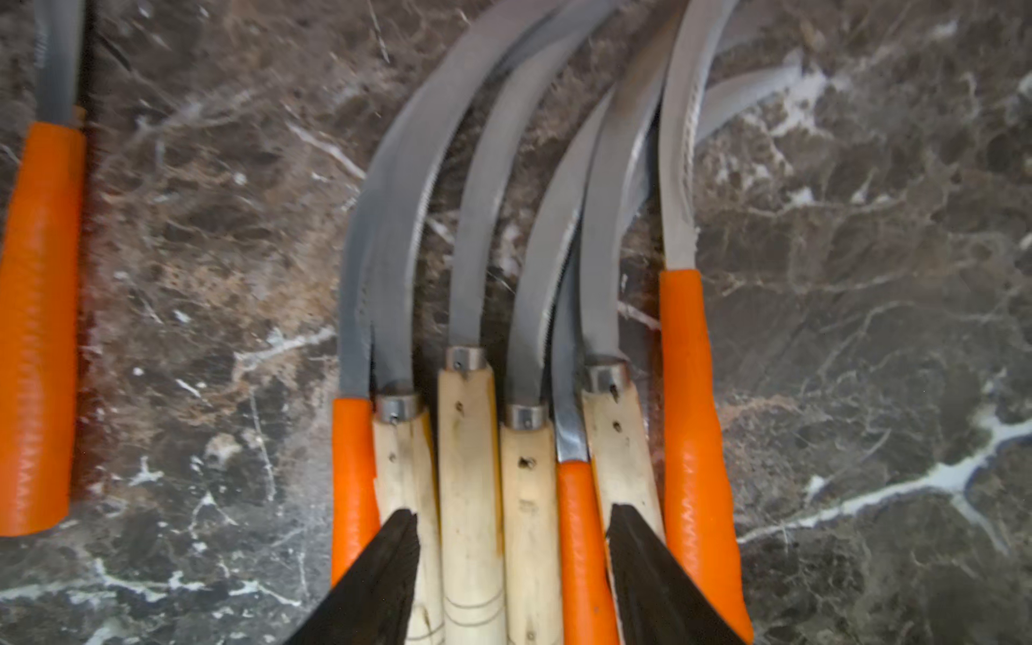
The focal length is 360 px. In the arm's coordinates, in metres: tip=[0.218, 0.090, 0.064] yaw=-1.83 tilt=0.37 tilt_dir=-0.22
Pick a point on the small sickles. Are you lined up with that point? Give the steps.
Small sickles: at (468, 474)
Spot straight below the gripper: (518, 461)
Error right in the picture ~ -0.018 m
Error up in the picture ~ -0.003 m
Picture right, in the arm's axes = (cos(yaw), sin(yaw)) = (cos(-1.83), sin(-1.83)) = (-0.256, -0.967)
Picture up, in the arm's axes = (-sin(yaw), cos(yaw)) = (0.967, -0.256)
Move = error right * picture right + error up * picture up = -0.018 * (-0.256, -0.967) + (-0.003) * (0.967, -0.256) = (0.002, 0.018) m
Goal = tip + move = (0.218, 0.090) + (0.002, 0.018) = (0.220, 0.108) m
Length of the move = sqrt(0.002**2 + 0.018**2) = 0.018 m
Lined up (within 0.02 m)? 0.018 < 0.02, so yes
